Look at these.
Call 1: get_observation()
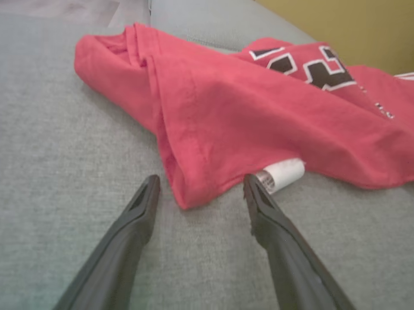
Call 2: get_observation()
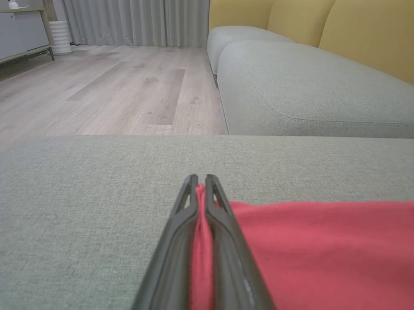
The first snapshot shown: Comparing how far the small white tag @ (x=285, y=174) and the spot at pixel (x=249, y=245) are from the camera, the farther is the small white tag @ (x=285, y=174).
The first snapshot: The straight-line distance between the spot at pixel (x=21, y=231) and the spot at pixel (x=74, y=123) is sixty-three millimetres.
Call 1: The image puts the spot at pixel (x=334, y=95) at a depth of one hundred seventy-three millimetres.
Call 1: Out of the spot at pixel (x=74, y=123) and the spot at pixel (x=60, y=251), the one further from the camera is the spot at pixel (x=74, y=123).
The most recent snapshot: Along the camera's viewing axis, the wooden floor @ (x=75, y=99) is one thousand three hundred forty-eight millimetres out.
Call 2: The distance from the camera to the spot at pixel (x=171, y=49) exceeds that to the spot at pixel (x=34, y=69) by one thousand sixty-six millimetres.
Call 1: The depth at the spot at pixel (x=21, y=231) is seventy-six millimetres.
